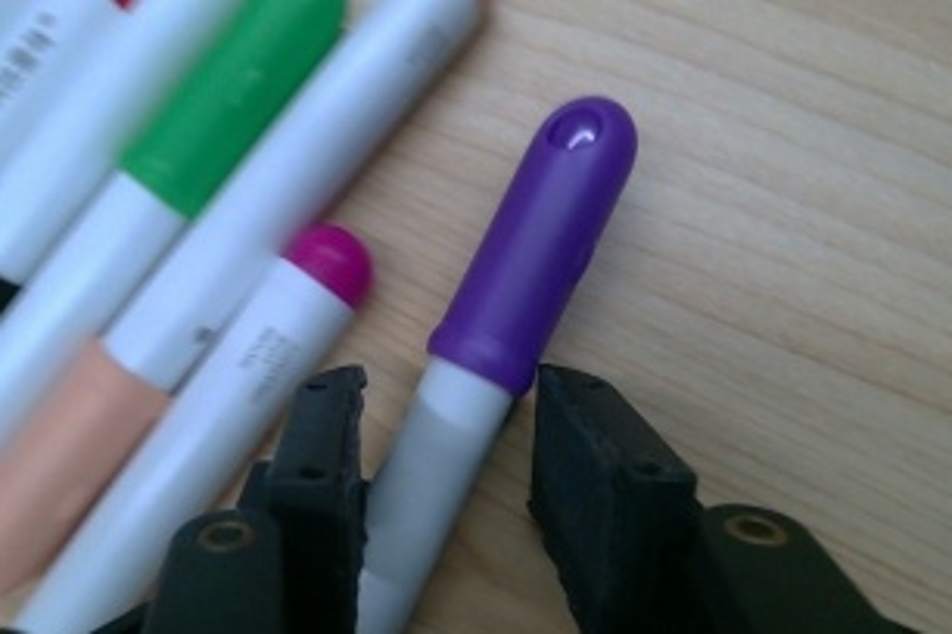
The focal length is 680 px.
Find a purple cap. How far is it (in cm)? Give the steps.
Pixel: (539, 240)
Opposite edges: (475, 371), (610, 101)
Size in pixels = sqrt((610 - 475)^2 + (371 - 101)^2) = 302 px
True size ≈ 4.5 cm
Depth = focal length * true size / size in pixels = 680 * 4.5 / 302 = 10.1 cm
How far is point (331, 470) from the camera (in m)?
0.07
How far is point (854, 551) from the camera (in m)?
0.11
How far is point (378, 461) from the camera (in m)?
0.12
